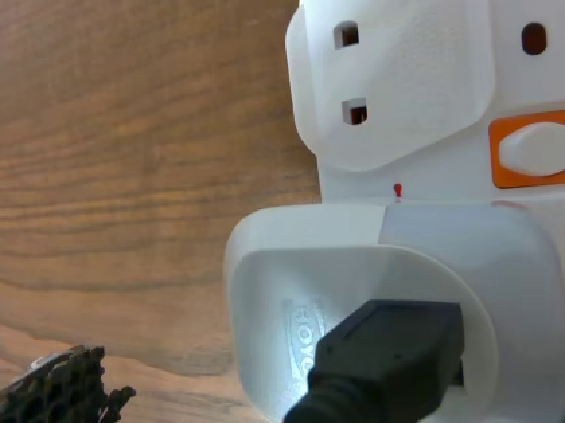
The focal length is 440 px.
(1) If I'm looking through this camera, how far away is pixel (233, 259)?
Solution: 9.6 cm.
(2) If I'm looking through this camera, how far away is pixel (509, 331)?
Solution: 6.8 cm.
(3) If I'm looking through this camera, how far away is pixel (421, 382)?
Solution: 5.0 cm.
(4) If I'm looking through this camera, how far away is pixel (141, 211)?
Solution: 18.3 cm.
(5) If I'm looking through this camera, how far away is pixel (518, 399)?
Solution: 6.9 cm.
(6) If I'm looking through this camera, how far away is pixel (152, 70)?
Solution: 17.1 cm.
